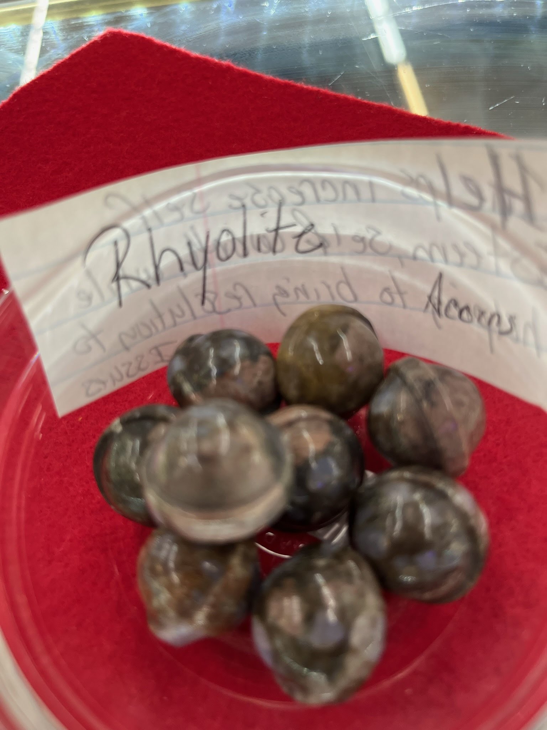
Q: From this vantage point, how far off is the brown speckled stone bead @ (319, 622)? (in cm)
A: 14.1 cm
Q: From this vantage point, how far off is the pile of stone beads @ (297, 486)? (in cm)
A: 15.1 cm
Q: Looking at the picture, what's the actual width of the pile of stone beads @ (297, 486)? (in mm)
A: 59 mm
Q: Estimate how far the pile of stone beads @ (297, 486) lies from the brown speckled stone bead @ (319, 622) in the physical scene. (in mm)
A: 22 mm
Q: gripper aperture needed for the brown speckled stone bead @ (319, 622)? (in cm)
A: 2.0 cm
